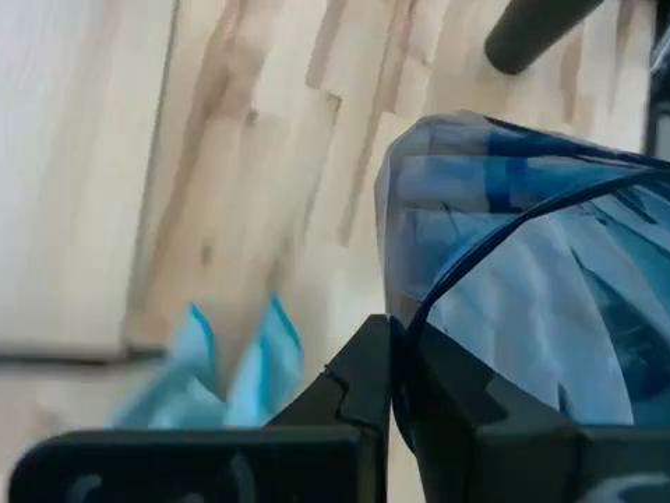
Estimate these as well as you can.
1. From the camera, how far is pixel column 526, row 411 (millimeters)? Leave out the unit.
61
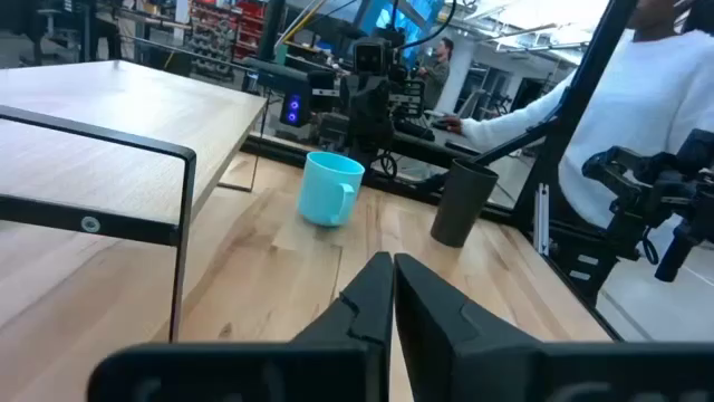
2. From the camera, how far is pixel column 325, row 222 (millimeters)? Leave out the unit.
526
